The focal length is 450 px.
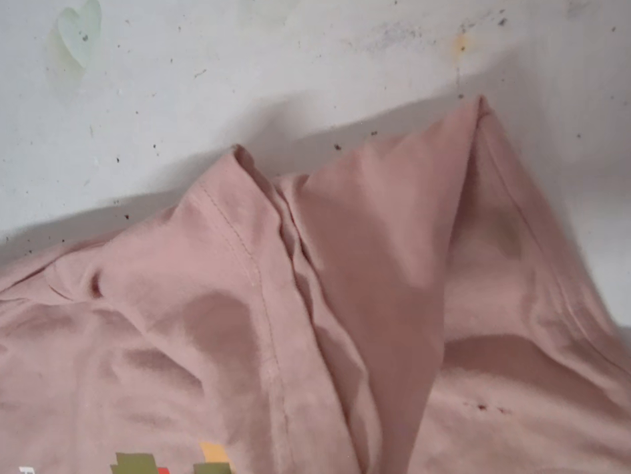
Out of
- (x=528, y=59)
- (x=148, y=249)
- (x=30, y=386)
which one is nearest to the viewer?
(x=528, y=59)

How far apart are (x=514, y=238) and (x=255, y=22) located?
0.144 m

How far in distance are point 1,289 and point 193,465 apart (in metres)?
0.156

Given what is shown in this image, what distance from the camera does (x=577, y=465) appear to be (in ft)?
0.468

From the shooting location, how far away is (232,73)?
8.49 inches

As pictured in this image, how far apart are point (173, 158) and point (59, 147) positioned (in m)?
0.084

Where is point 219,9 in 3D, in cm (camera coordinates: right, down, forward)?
(-4.5, -10.0, 21.9)

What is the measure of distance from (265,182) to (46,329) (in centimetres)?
16.8

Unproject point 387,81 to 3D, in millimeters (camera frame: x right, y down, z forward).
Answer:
(30, -58, 183)

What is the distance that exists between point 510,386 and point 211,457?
0.475ft

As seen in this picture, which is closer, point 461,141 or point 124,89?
point 461,141

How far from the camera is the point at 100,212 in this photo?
0.253m

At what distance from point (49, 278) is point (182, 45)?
0.138 m

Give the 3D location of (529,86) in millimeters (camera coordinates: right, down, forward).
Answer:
(78, -50, 161)

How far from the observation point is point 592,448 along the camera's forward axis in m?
0.140

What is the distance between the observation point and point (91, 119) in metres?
0.255

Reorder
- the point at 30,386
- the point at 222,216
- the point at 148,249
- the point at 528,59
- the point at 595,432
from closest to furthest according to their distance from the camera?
the point at 595,432 < the point at 528,59 < the point at 222,216 < the point at 148,249 < the point at 30,386

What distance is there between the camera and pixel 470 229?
0.536 feet

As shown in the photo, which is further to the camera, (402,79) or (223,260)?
(223,260)

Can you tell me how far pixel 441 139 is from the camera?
0.529 ft

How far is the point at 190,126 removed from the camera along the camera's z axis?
227mm

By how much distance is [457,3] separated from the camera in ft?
0.563

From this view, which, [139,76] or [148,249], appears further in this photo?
[139,76]
